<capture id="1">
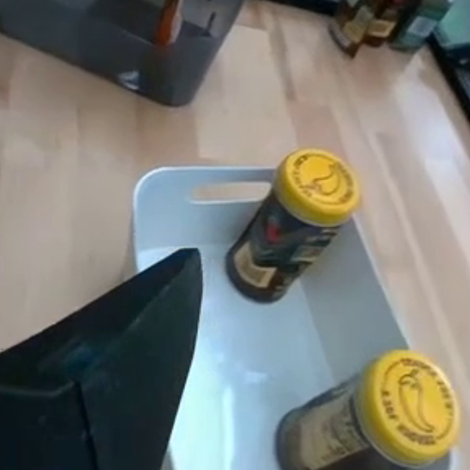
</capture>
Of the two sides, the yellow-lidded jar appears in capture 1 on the right.
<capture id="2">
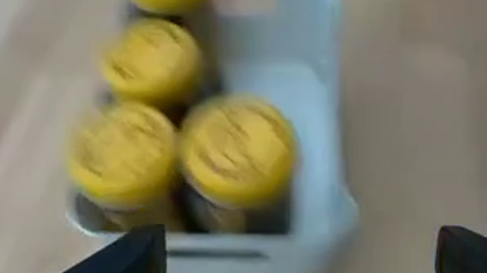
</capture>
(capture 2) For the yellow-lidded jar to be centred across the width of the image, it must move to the right.
